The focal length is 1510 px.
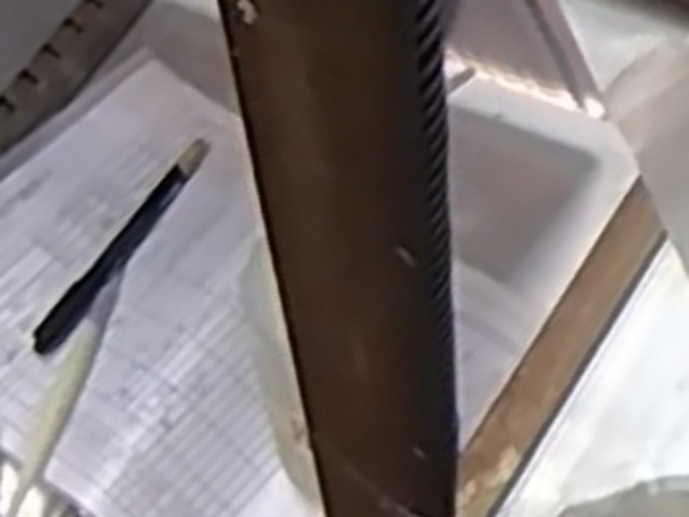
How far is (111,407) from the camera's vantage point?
0.67 meters

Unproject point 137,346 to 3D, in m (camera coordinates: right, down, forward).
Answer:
(-0.095, 0.040, 0.690)

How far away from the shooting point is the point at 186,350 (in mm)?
676

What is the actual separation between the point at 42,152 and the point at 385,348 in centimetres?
57.0

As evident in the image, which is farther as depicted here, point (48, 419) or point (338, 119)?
point (48, 419)

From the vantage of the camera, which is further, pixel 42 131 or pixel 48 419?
pixel 42 131

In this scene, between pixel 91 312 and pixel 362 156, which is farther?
pixel 91 312

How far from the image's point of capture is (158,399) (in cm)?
66.5

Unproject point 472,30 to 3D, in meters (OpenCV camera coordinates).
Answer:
(0.069, -0.122, 0.805)

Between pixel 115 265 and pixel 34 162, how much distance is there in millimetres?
77

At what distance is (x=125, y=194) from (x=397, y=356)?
0.54m

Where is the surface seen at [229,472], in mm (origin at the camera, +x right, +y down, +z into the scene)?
(-50, 93, 657)

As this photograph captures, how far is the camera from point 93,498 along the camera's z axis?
64.9 centimetres

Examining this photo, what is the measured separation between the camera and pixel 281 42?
17.0 cm

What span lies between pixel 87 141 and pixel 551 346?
0.45 meters

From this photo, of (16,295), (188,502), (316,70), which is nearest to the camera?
(316,70)

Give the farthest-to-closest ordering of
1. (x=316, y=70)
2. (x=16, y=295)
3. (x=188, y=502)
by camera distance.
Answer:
(x=16, y=295)
(x=188, y=502)
(x=316, y=70)

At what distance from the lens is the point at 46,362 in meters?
0.70

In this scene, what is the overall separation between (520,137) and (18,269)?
25.9 cm

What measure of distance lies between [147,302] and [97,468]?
0.09 m

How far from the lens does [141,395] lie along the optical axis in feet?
2.19

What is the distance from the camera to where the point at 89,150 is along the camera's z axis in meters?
0.77

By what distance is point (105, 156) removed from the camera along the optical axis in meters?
0.76
